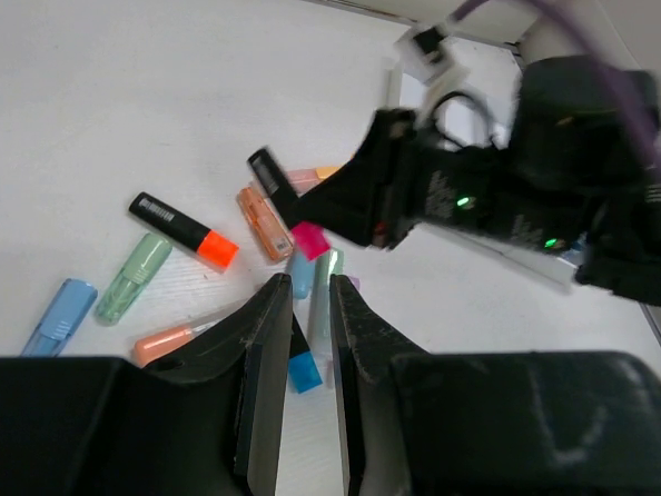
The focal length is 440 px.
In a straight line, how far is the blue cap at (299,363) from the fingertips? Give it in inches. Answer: about 10.4 inches
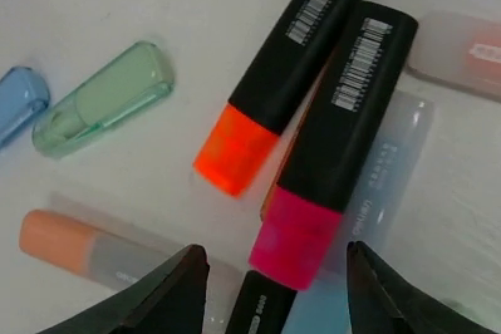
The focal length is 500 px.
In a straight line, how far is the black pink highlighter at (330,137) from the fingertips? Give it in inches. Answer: about 1.9 inches
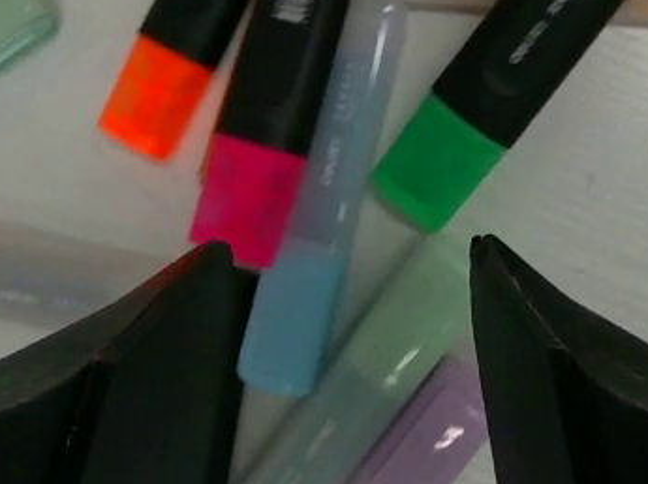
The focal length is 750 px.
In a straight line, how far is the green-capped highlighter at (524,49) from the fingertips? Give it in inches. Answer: about 3.0 inches
